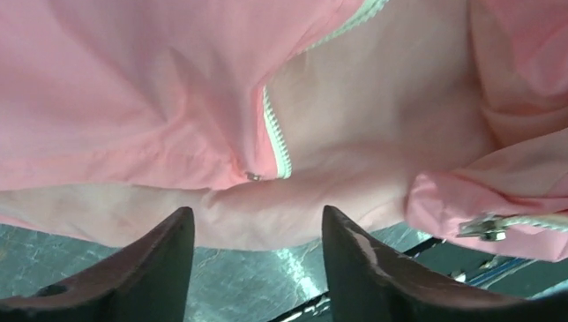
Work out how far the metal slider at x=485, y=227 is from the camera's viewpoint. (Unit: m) Around 0.168 metres.
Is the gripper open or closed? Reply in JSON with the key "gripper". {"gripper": "open"}
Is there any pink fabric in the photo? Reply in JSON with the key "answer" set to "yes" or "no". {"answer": "yes"}
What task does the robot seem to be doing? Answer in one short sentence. It seems to be handling a pink garment, perhaps to work its zipper.
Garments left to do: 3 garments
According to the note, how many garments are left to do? 3 garments
